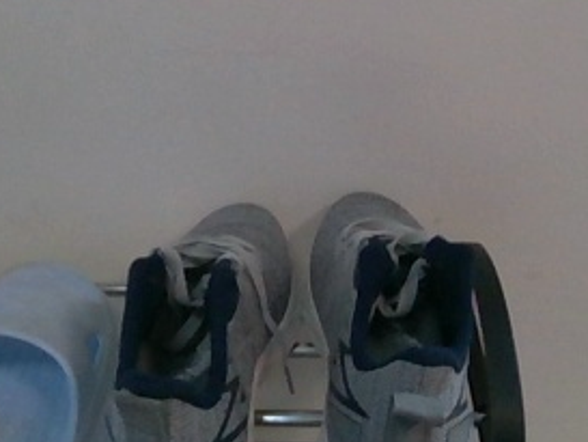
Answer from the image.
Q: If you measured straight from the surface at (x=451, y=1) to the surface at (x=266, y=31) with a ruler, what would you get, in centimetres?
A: 11.7 centimetres
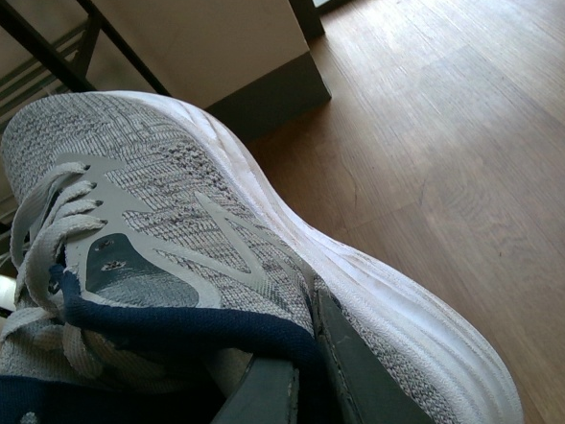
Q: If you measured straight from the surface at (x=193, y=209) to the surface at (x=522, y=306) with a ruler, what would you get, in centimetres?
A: 50.6 centimetres
